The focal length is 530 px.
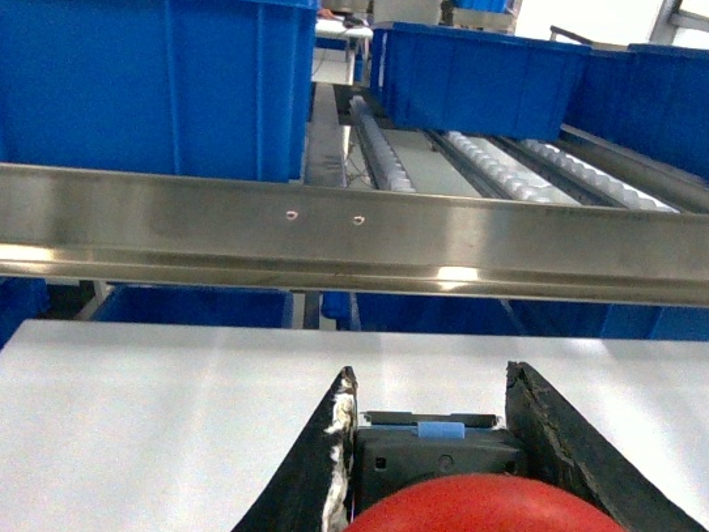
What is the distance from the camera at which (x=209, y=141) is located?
0.431 meters

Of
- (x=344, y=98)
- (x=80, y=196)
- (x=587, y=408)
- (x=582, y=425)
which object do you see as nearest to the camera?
(x=582, y=425)

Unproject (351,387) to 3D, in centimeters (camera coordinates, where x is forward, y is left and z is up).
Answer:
(8.5, 0.0, -2.0)

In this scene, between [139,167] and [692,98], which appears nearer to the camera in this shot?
[139,167]

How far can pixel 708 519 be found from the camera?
413 millimetres

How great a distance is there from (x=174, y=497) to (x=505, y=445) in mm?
370

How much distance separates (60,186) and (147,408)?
193 millimetres

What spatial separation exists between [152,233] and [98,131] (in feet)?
0.287

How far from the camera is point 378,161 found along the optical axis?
680 millimetres

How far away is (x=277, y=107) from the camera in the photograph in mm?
422

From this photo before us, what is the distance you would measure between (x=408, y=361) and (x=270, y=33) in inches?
12.81

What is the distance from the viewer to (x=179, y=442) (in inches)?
17.15

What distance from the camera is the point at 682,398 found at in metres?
0.530

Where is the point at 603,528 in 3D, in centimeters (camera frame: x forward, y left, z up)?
(6.5, -3.2, -3.3)

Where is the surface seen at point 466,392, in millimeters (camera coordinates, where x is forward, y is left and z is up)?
(508, -109, -123)

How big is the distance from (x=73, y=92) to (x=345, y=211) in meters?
0.223

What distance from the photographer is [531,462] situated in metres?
0.086

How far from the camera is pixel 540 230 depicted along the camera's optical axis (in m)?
0.475

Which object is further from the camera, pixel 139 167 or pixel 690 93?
pixel 690 93

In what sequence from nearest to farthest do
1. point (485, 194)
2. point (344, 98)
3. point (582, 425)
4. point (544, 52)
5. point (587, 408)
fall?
point (582, 425), point (587, 408), point (485, 194), point (544, 52), point (344, 98)

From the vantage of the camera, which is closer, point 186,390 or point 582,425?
point 582,425

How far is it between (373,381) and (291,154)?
0.223 meters

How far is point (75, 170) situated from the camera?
1.364ft
